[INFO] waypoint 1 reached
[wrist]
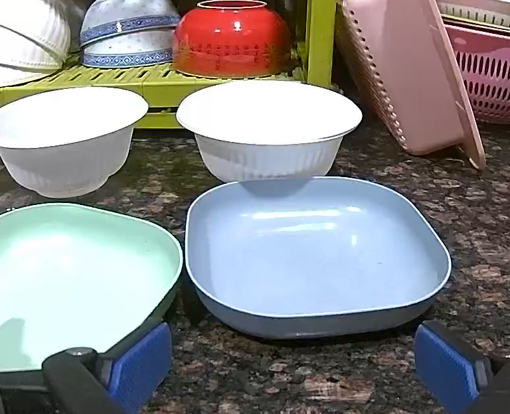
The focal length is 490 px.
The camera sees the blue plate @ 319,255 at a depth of 0.28 m.
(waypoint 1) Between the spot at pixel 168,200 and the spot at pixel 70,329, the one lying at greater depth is the spot at pixel 168,200.
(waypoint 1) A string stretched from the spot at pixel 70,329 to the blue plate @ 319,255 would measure 0.14 m.
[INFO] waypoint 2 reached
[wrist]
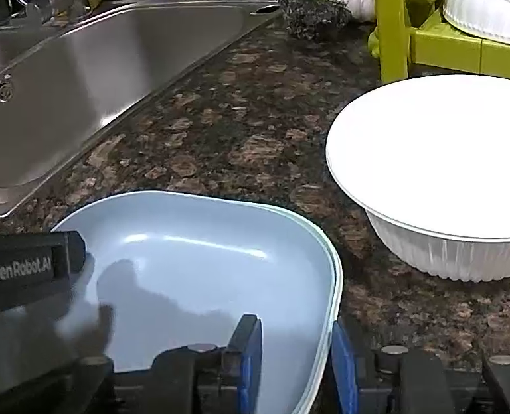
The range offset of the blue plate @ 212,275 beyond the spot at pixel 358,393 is 0.10 m.
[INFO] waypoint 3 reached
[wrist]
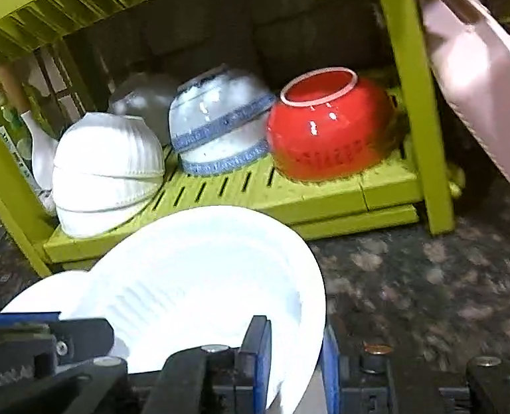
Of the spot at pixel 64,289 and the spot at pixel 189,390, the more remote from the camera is the spot at pixel 64,289.
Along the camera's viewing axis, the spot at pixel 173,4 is 0.60 m out.
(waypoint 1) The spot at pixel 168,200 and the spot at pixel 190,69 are 0.15 m apart.
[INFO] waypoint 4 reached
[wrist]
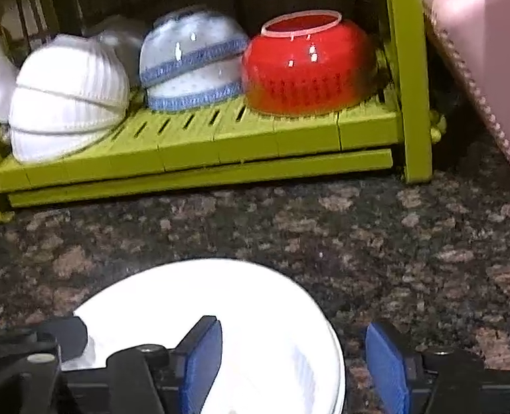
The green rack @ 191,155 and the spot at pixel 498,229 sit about 0.24 m from each other.
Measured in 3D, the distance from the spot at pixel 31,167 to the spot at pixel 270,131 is 0.23 m.
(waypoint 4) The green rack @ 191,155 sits 0.39 m from the camera.
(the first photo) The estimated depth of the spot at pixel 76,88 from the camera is 0.39 m.
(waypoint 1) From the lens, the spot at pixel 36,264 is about 0.26 m away.
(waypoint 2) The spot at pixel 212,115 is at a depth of 0.38 m.
